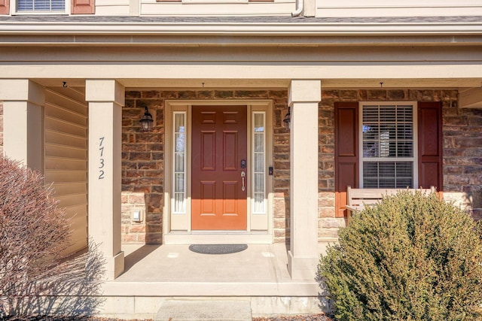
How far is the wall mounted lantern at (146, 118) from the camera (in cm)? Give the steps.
Opposite edges: (148, 108), (141, 129)
True span ≈ 33.7 cm
Span in pixels = √((148 - 141)² + (129 - 108)²) = 22 px
Focal length ≈ 310 px
Depth = focal length · true span / span in pixels = 310 · 33.7 / 22 = 474.9 cm
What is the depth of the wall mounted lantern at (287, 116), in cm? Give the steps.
Opposite edges: (287, 106), (287, 130)
True span ≈ 36.7 cm
Span in pixels = 130 - 106 = 24 px
Depth = focal length · true span / span in pixels = 310 · 36.7 / 24 = 474.0 cm
